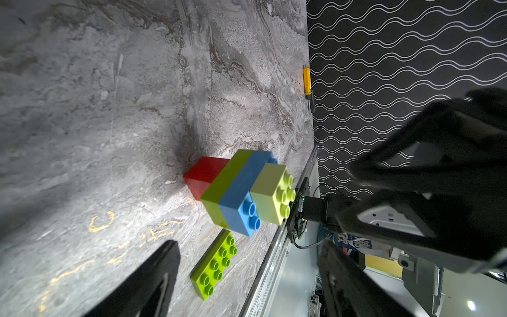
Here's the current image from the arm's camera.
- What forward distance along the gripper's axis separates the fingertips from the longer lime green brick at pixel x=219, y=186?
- ~5.5 cm
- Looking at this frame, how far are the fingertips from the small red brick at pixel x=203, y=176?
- ~8.8 cm
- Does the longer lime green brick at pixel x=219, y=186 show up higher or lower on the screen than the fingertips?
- higher
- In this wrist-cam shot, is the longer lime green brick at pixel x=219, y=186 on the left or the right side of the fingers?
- left
